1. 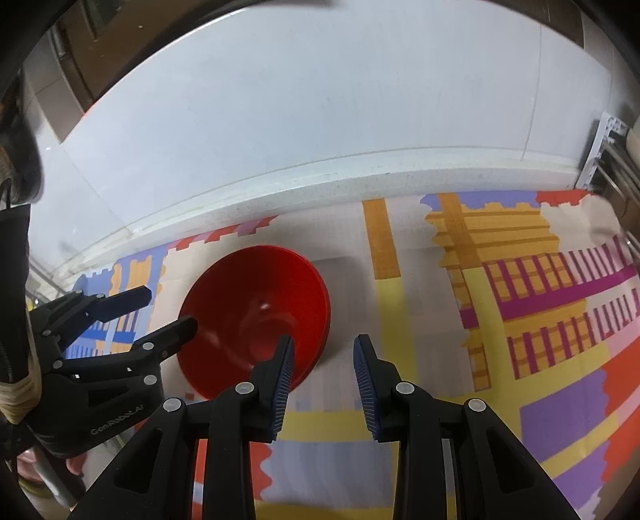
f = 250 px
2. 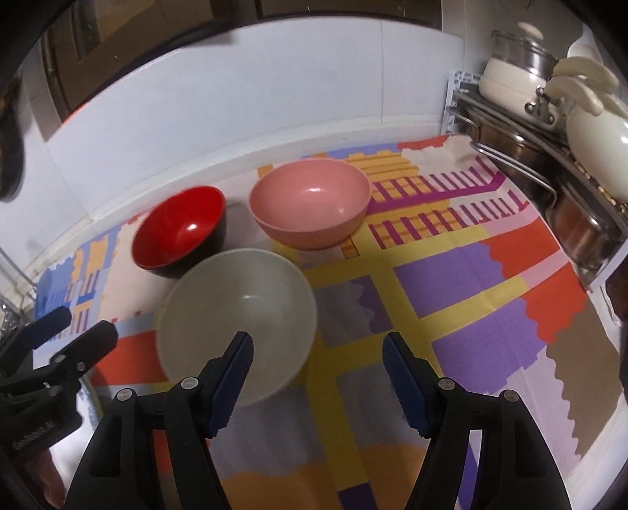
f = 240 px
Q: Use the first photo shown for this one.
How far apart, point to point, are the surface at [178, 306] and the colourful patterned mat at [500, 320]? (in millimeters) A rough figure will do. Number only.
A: 342
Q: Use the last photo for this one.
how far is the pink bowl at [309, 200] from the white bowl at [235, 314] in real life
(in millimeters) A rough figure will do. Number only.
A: 160
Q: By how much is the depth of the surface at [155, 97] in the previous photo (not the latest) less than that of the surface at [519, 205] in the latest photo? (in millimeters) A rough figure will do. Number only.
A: 124
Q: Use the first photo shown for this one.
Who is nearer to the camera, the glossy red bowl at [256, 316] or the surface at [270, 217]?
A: glossy red bowl at [256, 316]
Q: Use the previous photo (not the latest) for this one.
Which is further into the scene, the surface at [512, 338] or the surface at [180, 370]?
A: surface at [180, 370]
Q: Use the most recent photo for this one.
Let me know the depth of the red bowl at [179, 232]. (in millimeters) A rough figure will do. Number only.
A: 266
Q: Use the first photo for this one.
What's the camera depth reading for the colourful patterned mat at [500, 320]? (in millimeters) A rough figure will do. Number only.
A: 178
